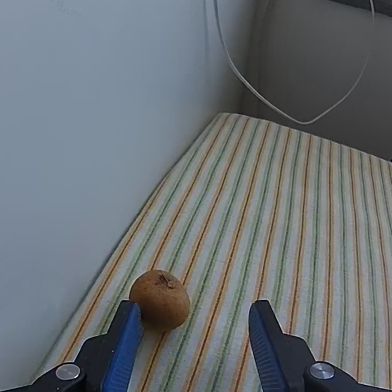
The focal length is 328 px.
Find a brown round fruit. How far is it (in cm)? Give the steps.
Position in the image: (160, 299)
Endpoints: (146, 271), (176, 328)
Apparent size = √((176 − 146)² + (328 − 271)²) = 64 px
Actual size ≈ 2.7 cm
Distance from the camera = focal length × actual size ÷ apparent size = 328 × 2.7 ÷ 64 = 13.8 cm
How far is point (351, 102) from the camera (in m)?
0.347
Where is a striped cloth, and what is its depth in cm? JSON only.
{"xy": [336, 243], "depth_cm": 18.2}
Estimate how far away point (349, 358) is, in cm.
13.4
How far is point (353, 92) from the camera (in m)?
0.339
